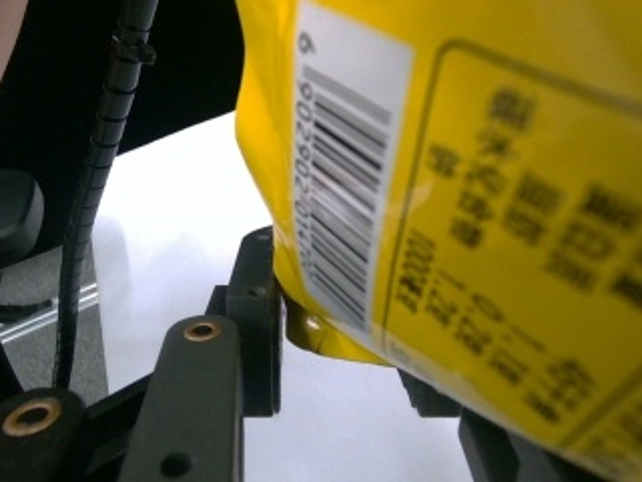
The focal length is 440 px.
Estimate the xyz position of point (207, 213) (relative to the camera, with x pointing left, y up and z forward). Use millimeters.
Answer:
(82, 20, 312)

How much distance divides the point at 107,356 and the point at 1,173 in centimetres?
14.0

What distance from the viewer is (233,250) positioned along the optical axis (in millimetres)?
281

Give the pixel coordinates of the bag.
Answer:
[478, 223]

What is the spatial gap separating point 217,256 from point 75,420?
22.2cm

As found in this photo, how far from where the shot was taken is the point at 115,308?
0.855 ft

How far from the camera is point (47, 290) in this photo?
118.6 centimetres

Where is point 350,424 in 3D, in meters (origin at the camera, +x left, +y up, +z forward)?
(-0.013, -0.080, 0.192)

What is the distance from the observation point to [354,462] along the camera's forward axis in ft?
0.590

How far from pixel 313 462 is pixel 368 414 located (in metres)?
0.031

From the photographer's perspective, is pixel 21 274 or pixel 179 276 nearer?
pixel 179 276

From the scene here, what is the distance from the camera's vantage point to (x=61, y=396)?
0.063 m

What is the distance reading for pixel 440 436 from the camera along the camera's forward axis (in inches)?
7.17

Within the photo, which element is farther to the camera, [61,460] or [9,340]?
[9,340]

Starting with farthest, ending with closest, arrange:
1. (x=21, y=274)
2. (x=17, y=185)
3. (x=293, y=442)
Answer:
(x=21, y=274)
(x=17, y=185)
(x=293, y=442)

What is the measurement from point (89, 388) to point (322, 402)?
98.3 cm

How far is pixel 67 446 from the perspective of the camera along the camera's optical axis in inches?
2.23

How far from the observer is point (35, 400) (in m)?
0.062
